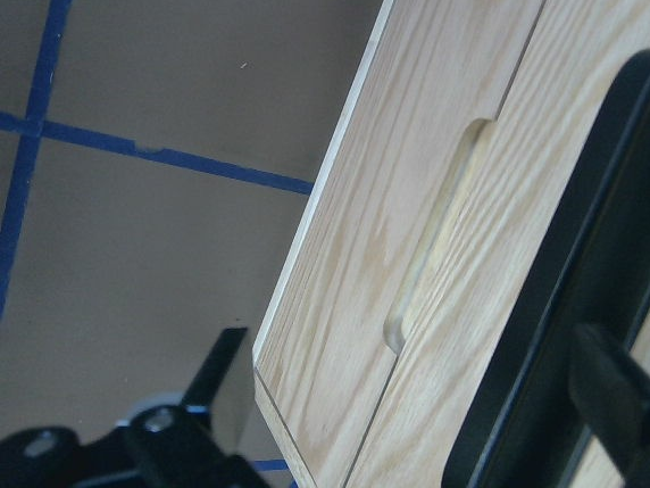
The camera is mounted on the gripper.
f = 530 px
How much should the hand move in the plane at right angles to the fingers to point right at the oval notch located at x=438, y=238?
0.018 m to the right; 0.006 m up
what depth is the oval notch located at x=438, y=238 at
around 0.257 m
